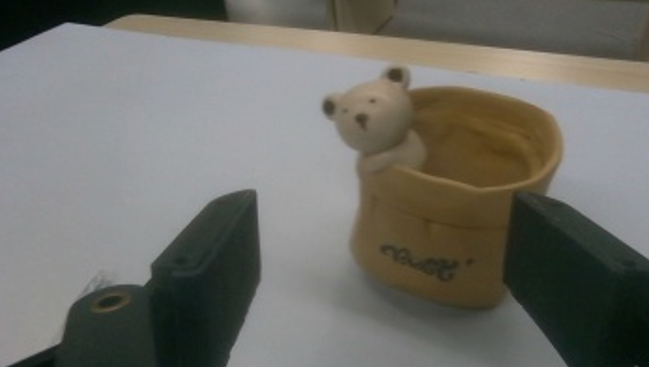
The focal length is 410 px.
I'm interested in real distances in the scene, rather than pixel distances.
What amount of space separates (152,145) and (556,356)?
29.9 centimetres

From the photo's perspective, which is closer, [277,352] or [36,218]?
[277,352]

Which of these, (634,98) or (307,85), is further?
(307,85)

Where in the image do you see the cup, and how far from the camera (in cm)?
(455, 208), 14.3 cm

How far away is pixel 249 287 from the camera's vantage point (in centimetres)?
8.9

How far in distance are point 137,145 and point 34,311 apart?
146mm

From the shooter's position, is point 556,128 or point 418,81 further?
point 418,81

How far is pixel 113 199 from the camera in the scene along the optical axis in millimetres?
279

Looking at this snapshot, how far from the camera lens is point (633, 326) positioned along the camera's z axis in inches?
2.57

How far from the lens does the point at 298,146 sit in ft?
0.970

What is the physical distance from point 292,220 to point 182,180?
0.092m

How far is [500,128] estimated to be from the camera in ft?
0.587

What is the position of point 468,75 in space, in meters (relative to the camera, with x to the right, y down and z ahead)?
(0.122, -0.091, 0.340)

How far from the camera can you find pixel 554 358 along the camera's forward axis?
0.161 metres

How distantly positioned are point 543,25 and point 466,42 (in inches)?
15.85

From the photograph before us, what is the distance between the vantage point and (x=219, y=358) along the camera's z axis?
0.075 m

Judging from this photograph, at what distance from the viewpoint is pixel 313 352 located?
7.04 inches

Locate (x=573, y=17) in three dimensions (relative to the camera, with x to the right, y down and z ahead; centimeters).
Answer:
(120.5, -80.3, 190.7)
